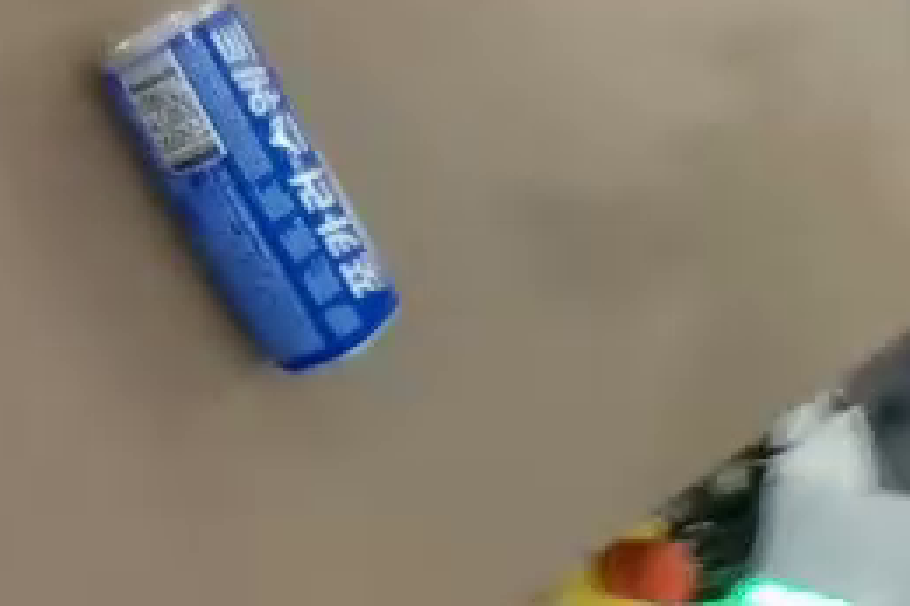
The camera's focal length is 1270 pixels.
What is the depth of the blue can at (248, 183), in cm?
46.0
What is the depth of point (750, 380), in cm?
76.9
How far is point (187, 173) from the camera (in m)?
0.440
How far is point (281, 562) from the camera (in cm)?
51.1
